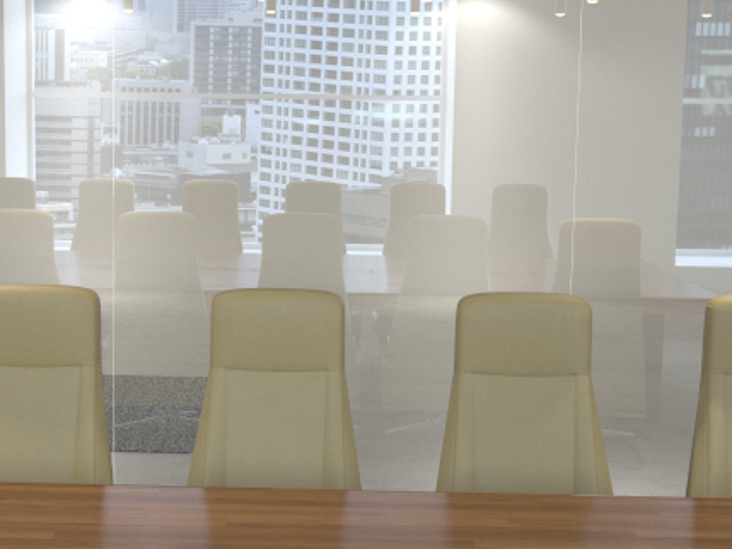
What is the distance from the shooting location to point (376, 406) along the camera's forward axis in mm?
6697

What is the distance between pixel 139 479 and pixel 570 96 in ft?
8.31

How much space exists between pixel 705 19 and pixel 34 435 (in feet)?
11.2

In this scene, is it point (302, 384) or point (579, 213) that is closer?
point (302, 384)

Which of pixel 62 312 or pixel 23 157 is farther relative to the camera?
pixel 23 157

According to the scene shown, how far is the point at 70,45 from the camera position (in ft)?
21.3

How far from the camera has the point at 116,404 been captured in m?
6.67

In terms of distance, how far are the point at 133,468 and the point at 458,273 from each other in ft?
5.52

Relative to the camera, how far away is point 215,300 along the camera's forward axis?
4862 millimetres

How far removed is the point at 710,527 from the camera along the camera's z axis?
13.4 feet

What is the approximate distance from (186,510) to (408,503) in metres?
0.62

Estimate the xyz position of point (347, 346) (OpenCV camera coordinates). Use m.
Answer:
(-0.08, 0.32, 6.66)

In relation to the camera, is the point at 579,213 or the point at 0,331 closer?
the point at 0,331

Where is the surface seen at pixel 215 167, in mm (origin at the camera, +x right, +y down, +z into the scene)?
(-654, -463, 6564)

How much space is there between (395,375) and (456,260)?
1.89 ft

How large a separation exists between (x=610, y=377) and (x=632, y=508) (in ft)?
8.18

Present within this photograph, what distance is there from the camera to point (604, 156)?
659 cm

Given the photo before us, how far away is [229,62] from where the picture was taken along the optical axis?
6515 mm

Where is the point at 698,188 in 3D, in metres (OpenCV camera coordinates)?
(1.42, -0.37, 6.62)

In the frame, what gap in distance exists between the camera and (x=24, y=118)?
653 centimetres

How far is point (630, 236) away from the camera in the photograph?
6.64 meters
